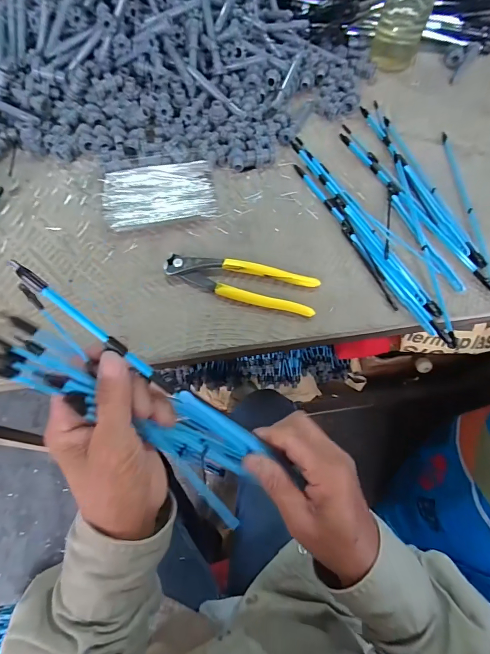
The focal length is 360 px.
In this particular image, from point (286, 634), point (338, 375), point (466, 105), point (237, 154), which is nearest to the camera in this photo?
point (286, 634)

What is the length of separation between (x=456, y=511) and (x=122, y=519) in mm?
709

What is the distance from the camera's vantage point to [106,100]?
0.480m

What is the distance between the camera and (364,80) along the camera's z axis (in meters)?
0.535

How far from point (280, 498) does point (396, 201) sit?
0.369 m

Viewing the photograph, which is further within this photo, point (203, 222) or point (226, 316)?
point (203, 222)

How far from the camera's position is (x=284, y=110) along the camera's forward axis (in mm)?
484

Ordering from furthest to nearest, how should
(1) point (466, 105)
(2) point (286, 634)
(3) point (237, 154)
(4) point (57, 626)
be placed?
(1) point (466, 105) > (3) point (237, 154) > (2) point (286, 634) > (4) point (57, 626)

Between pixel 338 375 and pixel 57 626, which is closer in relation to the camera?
pixel 57 626

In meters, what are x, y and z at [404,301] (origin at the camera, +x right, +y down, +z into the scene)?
(0.172, -0.027, 0.385)

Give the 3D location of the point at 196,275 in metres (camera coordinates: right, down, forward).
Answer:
(-0.054, -0.056, 0.390)

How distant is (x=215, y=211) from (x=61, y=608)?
15.15 inches

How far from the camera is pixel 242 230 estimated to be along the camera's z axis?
0.426 m

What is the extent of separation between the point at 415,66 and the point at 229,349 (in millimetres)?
537

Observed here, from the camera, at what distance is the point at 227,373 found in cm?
88.3

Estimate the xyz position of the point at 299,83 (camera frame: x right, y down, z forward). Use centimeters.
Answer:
(7.9, -35.1, 51.4)

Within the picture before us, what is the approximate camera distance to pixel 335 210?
0.431 meters

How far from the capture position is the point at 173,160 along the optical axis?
441 mm

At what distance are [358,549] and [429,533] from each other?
678 mm

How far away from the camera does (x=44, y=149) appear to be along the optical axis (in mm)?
452

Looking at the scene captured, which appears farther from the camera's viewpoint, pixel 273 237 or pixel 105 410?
pixel 273 237

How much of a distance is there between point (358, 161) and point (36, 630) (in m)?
0.552

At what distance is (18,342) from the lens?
0.213 m
